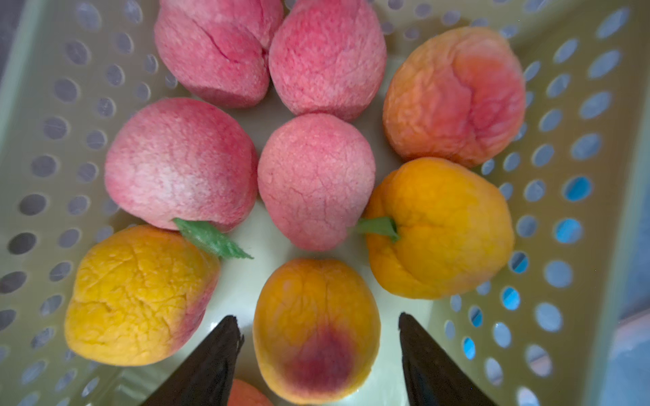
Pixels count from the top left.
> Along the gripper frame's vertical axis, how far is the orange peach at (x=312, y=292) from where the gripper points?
Up: 7 mm
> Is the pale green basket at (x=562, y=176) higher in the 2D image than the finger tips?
Yes
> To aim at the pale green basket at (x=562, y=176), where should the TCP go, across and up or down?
Right: 92 mm and up: 56 mm
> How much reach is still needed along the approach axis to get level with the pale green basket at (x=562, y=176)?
19 mm
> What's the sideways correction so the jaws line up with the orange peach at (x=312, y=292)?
Left: 3 mm
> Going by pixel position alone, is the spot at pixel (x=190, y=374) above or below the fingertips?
Below
